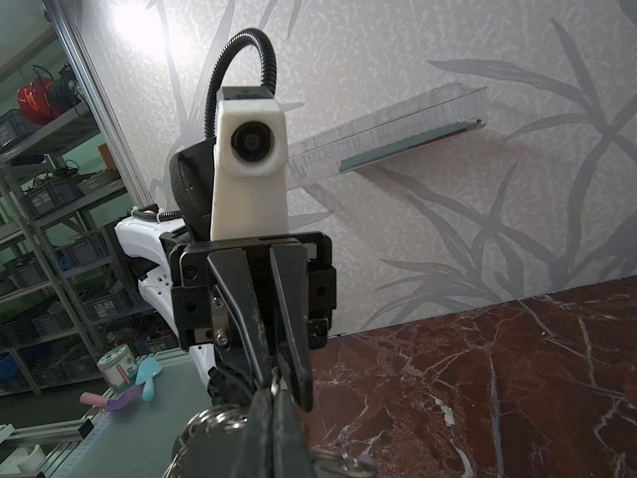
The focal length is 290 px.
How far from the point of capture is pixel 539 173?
642mm

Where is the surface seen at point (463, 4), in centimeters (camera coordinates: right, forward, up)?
(24.9, 56.7, 38.7)

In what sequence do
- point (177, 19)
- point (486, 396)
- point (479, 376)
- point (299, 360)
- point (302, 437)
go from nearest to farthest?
point (302, 437)
point (299, 360)
point (486, 396)
point (479, 376)
point (177, 19)

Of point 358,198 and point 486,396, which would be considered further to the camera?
point 358,198

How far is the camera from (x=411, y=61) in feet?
1.953

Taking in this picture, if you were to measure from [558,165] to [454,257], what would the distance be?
234mm

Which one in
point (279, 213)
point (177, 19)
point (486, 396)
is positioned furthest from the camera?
point (177, 19)

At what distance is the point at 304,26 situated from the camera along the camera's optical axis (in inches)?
22.98

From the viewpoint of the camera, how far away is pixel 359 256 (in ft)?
2.351

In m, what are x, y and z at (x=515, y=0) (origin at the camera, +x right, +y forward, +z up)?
(0.326, 0.564, 0.380)

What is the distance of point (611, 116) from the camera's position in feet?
1.994

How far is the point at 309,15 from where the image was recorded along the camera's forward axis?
579 mm

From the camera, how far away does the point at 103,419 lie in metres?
0.640

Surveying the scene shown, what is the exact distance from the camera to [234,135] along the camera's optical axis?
14.1 cm

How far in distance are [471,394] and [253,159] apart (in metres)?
0.475

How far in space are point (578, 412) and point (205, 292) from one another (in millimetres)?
475

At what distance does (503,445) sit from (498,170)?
0.451m

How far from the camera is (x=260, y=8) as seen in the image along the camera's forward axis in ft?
1.895

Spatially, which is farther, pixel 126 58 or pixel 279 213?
pixel 126 58

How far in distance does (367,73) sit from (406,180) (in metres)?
0.216

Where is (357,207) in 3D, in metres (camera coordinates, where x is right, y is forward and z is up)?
(0.081, 0.683, 0.066)

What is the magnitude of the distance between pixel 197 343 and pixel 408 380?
1.427 ft

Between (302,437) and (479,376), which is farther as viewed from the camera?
(479,376)
